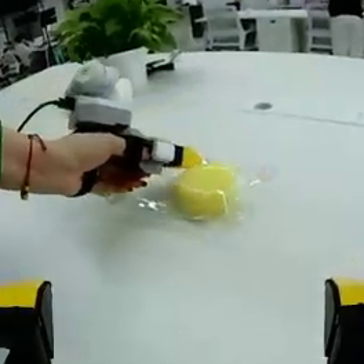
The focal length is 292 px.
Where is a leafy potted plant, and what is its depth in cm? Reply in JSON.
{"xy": [117, 30], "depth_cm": 73.4}
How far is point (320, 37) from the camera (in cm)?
270.3
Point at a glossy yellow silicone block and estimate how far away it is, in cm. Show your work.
Pixel: (206, 190)
Edges: (174, 191), (238, 191)
Span in pixels = 238 − 174 = 64 px
Real span ≈ 7.6 cm
Depth = focal length × real span ÷ span in pixels = 292 × 7.6 ÷ 64 = 34.7 cm
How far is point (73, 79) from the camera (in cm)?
30.9
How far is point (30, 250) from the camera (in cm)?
33.0
